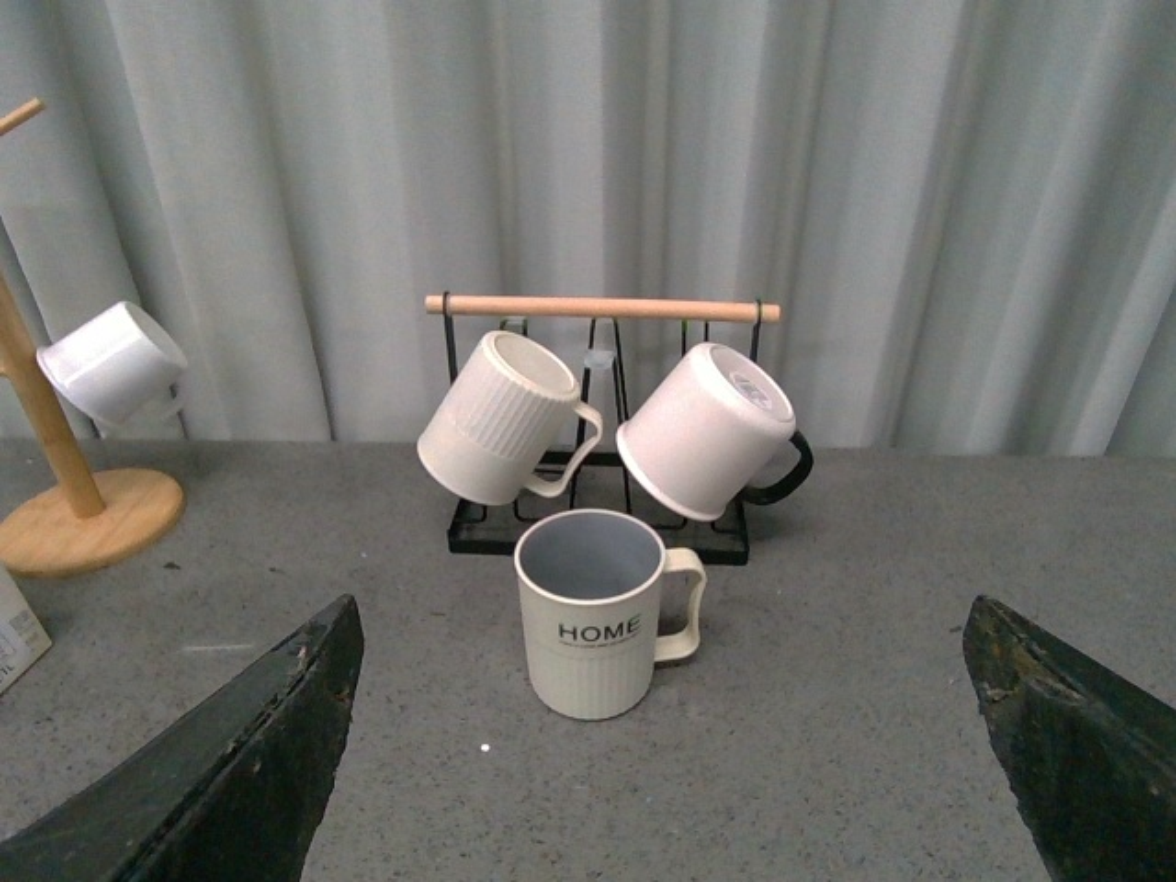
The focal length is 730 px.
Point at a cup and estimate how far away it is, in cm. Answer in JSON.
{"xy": [590, 565], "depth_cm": 45.9}
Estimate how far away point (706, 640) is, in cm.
48.1
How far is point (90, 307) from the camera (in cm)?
61.4
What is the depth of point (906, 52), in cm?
53.5
